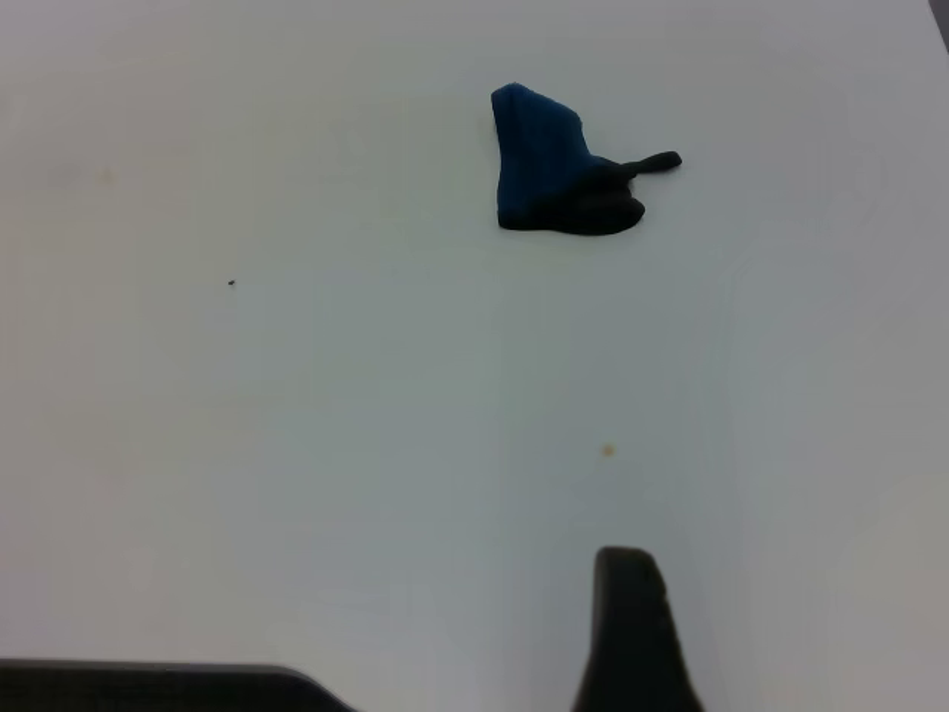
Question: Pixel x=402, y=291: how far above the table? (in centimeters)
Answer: roughly 0.0 centimeters

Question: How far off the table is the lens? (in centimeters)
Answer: roughly 46.8 centimeters

